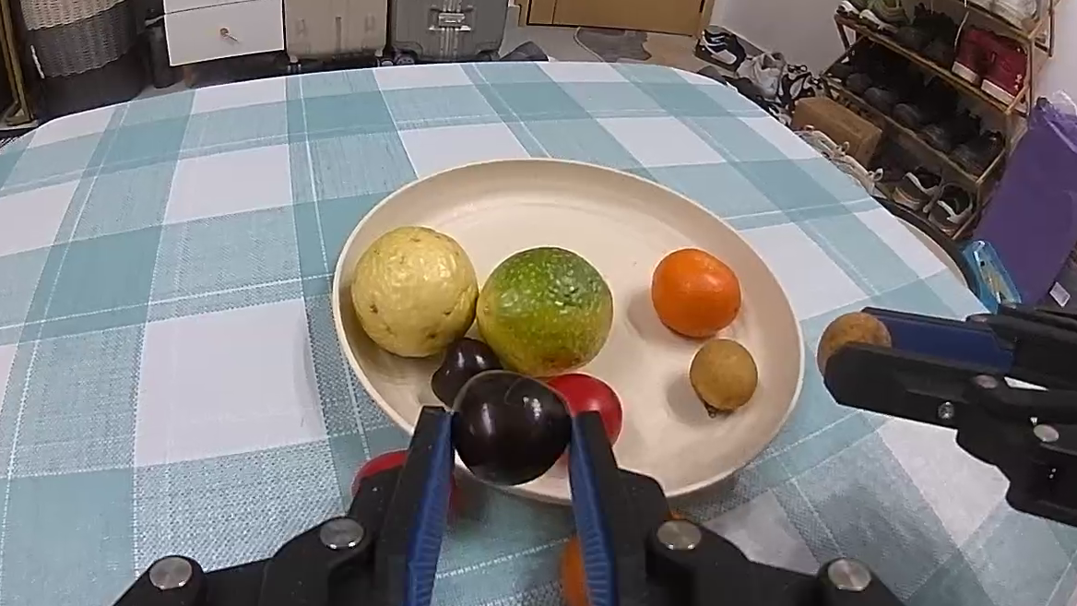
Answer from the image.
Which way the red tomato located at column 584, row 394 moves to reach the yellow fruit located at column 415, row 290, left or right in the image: left.
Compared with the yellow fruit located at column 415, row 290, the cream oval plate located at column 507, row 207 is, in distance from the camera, farther.
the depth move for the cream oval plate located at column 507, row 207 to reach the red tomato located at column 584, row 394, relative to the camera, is closer
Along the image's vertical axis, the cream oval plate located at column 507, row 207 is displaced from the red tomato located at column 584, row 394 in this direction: up.
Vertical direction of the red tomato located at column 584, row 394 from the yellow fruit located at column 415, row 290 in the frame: down
